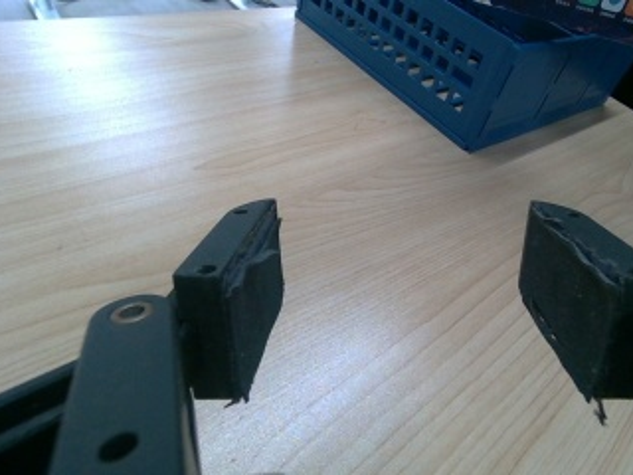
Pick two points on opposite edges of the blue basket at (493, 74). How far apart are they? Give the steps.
Actual size ≈ 28.5 cm
Edges: (315, 31), (585, 108)
Size in the image = √((585 − 315)² + (108 − 31)²) = 281 px
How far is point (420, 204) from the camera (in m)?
0.286
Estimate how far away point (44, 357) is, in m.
0.168
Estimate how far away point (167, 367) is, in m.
0.060
